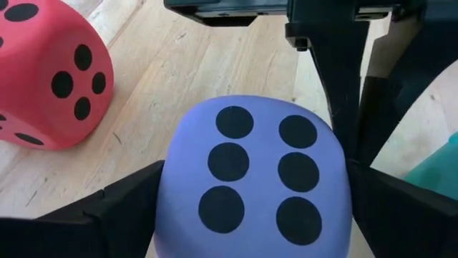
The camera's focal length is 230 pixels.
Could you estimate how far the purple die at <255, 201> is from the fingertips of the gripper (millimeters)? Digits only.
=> 26
